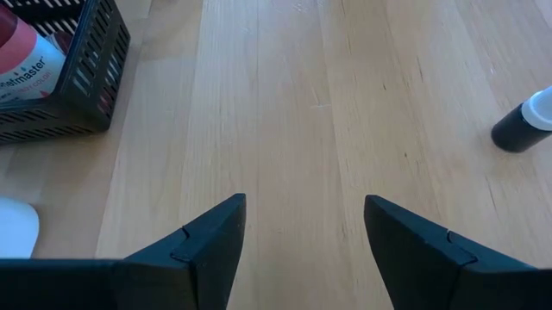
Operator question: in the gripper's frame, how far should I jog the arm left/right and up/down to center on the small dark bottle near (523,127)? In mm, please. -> It's 108 mm right and 24 mm up in the gripper's frame.
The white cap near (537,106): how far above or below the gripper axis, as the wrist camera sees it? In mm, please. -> Nudge it 35 mm up.
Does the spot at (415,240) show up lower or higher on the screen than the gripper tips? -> The spot at (415,240) is lower in the picture.
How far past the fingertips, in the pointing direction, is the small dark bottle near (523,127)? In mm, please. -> Looks like 34 mm.
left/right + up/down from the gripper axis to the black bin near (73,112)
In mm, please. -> To line the gripper up with the black bin near (73,112) in its own frame, it should move 128 mm left and 26 mm up.
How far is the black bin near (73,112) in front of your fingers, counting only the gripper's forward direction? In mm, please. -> 61 mm along the approach axis.
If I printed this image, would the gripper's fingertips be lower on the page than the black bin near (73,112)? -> Yes.
